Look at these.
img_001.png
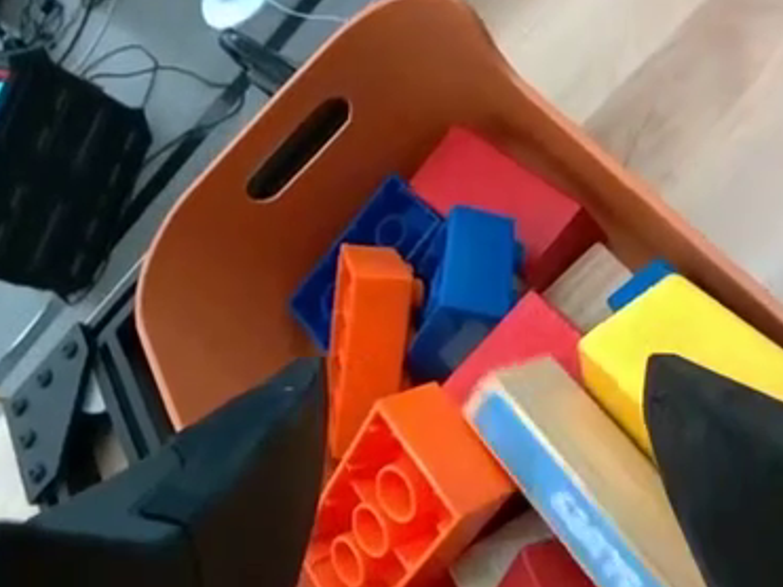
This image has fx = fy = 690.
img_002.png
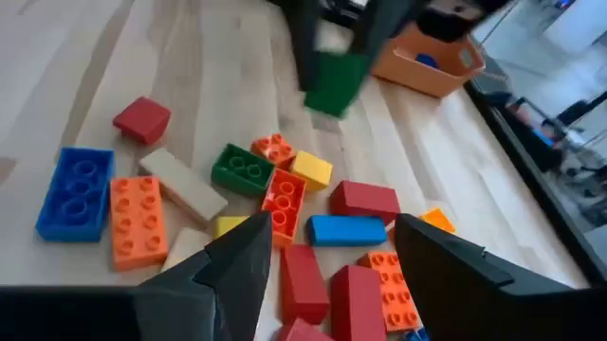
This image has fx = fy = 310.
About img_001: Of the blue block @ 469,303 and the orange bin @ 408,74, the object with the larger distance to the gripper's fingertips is the orange bin.
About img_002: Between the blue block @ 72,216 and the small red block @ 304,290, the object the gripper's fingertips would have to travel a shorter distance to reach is the small red block.
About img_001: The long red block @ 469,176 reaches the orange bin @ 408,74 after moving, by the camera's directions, 2 cm left, 3 cm up and 0 cm back.
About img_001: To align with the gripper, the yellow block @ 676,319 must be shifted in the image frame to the left.
